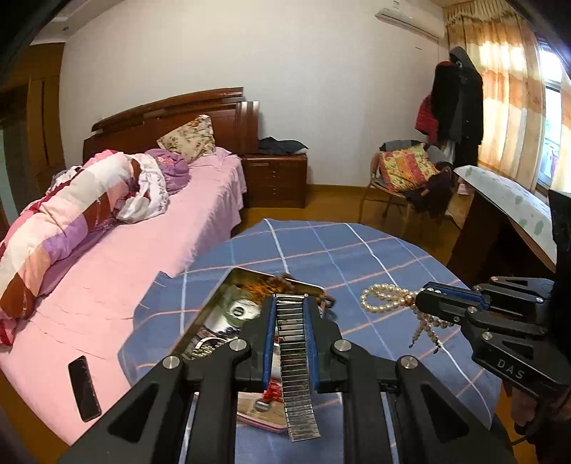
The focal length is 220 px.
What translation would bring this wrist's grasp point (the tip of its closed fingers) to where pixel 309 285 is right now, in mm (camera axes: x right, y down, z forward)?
(31, 21, 178)

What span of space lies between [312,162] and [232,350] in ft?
7.29

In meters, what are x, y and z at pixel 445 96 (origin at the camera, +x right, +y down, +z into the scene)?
(1.313, -1.253, 1.145)

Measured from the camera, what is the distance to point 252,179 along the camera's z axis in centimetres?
174.8

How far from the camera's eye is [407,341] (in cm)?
27.3

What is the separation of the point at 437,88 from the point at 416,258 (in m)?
1.88

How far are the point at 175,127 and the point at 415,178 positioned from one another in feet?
6.46

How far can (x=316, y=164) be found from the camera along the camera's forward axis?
2.11 metres

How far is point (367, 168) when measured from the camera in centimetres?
215.3

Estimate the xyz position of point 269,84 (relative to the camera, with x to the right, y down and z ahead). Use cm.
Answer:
(-16.5, -147.5, 159.1)

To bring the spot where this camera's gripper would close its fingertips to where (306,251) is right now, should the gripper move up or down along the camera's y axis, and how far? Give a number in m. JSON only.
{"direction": "up", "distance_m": 0.026}

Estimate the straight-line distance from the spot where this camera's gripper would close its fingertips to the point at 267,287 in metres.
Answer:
0.18

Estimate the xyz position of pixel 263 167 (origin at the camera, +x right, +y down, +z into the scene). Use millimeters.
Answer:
(-200, -640, 1702)

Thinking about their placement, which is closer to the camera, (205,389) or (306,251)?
(205,389)

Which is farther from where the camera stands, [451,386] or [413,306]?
[451,386]

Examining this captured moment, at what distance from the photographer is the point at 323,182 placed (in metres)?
2.22

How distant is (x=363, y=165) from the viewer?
2.13m

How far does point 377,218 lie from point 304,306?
189.9cm

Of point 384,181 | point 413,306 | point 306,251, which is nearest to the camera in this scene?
point 413,306

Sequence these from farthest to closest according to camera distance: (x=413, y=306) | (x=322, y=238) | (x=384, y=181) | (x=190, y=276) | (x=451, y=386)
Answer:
1. (x=384, y=181)
2. (x=322, y=238)
3. (x=190, y=276)
4. (x=451, y=386)
5. (x=413, y=306)

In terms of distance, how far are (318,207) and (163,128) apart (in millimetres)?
1617

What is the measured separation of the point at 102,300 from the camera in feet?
1.48

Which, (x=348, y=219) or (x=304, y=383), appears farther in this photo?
(x=348, y=219)

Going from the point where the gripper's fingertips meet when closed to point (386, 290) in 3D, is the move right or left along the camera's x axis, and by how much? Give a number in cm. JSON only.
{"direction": "right", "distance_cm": 8.8}

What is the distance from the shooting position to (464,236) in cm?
105.0

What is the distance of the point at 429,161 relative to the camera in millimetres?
1268

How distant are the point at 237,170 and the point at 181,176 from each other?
1.622ft
